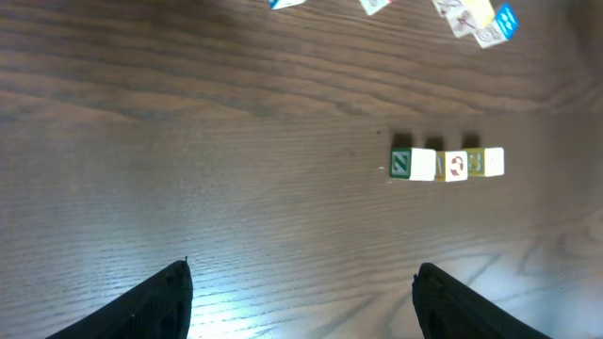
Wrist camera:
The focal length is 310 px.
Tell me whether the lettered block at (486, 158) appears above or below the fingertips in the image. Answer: Above.
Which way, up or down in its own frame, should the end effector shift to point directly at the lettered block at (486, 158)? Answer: Down.
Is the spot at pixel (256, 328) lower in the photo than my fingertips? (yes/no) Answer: Yes.
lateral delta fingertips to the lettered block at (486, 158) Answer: Right by 197mm.
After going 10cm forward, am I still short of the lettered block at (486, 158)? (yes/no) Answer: Yes.
